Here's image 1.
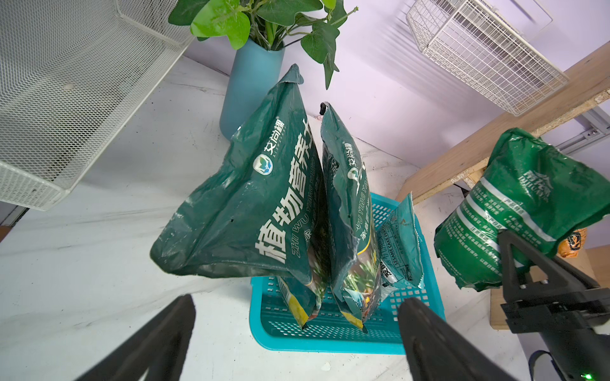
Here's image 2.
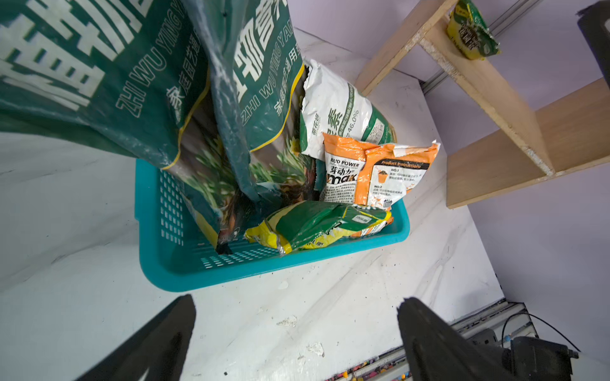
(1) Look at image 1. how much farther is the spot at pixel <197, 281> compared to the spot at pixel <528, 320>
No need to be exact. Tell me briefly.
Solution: Roughly 4 inches farther from the camera.
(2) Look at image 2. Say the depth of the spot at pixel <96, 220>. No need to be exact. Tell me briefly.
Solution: Close to 10 inches.
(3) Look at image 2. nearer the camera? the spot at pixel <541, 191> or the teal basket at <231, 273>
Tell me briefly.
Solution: The teal basket at <231, 273> is the nearer one.
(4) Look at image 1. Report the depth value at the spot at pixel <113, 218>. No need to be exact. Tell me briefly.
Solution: Maybe 13 inches.
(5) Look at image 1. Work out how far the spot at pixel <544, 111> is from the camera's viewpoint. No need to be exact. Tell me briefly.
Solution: Roughly 15 inches from the viewpoint.
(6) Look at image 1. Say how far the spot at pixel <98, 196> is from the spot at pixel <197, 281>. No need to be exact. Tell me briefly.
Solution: 8 inches or so.
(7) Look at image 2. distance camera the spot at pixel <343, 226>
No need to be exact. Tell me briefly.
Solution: Somewhere near 8 inches.
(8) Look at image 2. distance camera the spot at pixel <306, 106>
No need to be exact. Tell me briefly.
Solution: About 9 inches from the camera.
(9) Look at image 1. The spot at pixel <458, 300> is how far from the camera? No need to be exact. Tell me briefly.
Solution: I'd say 22 inches.
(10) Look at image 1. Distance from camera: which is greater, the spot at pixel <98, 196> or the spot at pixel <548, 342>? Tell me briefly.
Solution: The farther one is the spot at pixel <98, 196>.
